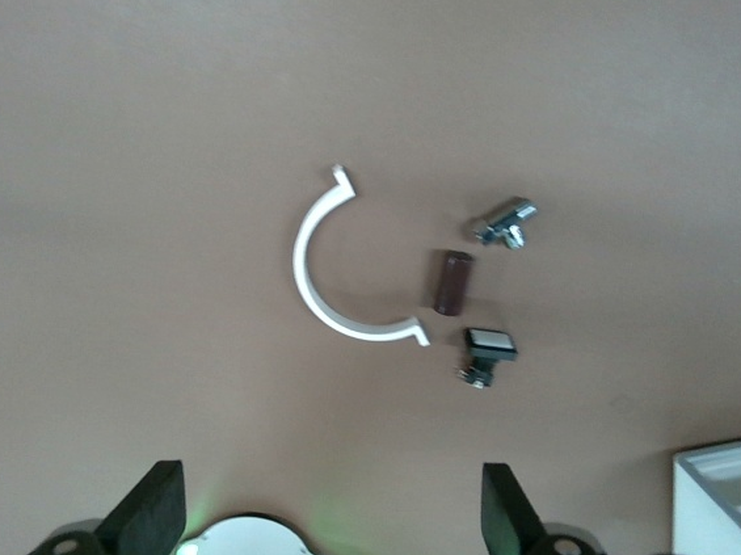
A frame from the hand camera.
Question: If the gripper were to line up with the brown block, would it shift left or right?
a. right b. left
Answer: a

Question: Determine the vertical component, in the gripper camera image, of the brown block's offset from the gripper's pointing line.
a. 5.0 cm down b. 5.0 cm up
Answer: b

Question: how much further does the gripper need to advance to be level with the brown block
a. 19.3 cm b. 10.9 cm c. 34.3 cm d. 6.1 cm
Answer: c

